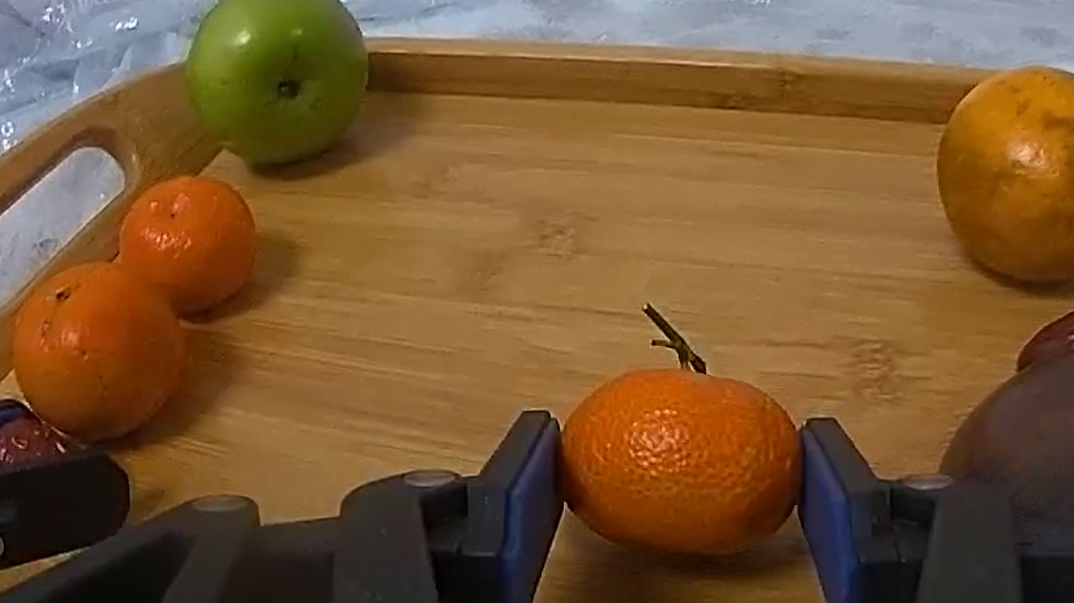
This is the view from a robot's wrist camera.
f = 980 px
If this photo were rotated 90 degrees clockwise, would the stemmed mandarin at (677,461) be below or above the large orange at (1042,174)?
A. below
B. above
B. above
If a detector's box for the large orange at (1042,174) landed squarely on the stemmed mandarin at (677,461), is the box displaced to the right or left of where it belongs?
A. left
B. right
A. left
